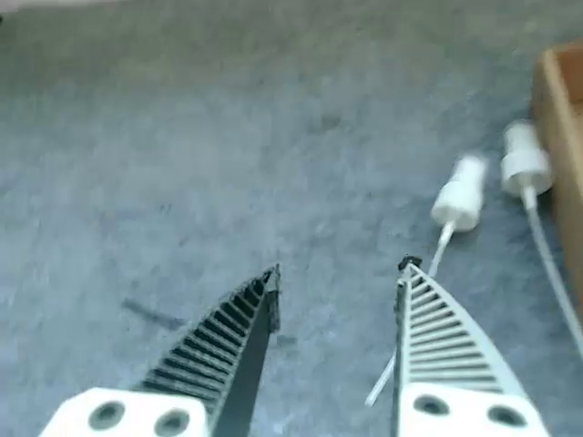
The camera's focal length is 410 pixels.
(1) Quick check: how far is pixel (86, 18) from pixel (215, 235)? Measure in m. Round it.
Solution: 0.34 meters.
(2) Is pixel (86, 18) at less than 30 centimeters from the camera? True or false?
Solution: False.
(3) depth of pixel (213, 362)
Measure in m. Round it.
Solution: 0.09 meters.
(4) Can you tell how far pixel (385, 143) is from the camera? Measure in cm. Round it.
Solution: 27 centimeters.
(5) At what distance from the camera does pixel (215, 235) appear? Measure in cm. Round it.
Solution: 26 centimeters.
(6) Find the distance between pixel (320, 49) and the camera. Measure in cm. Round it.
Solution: 33 centimeters.
